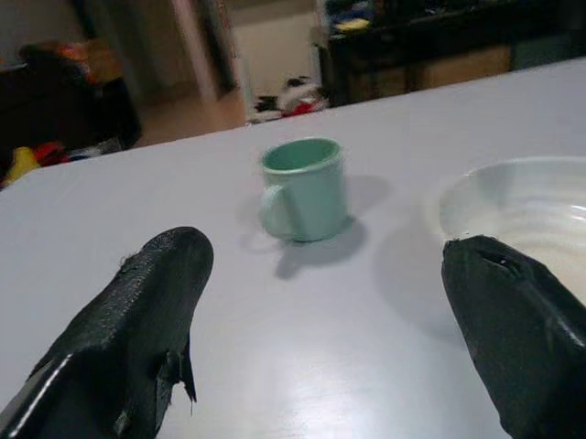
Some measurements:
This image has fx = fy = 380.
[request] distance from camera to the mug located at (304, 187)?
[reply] 32.1 cm
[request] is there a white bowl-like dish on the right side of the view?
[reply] yes
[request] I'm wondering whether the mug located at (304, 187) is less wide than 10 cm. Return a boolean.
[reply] true
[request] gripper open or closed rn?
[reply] open
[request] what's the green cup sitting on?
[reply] a white table
